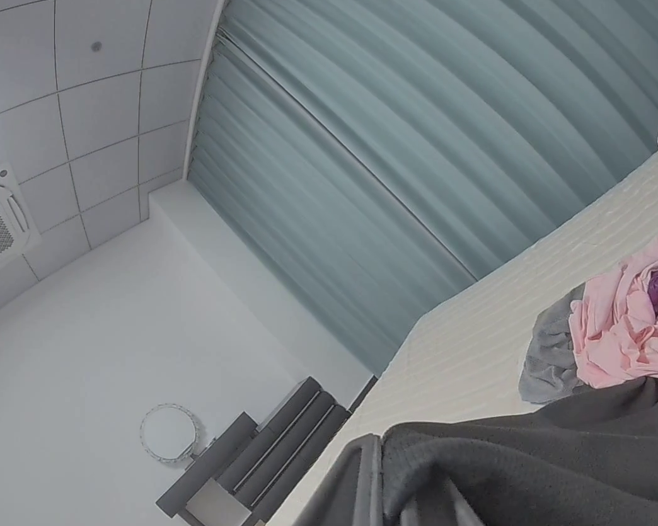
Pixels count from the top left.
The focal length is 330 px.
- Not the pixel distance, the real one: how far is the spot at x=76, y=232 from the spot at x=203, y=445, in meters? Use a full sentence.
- The 3D distance between the spot at x=76, y=232 and the spot at x=203, y=445 comes to 2.21 m.
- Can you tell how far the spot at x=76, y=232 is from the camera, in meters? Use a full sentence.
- In camera coordinates, the spot at x=76, y=232 has a depth of 2.66 m.
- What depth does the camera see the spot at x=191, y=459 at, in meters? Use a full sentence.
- Seen from the camera, the spot at x=191, y=459 lies at a depth of 2.45 m.
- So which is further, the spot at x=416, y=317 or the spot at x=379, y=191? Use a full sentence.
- Comparing how far the spot at x=416, y=317 and the spot at x=379, y=191 are from the camera, the farther is the spot at x=416, y=317.
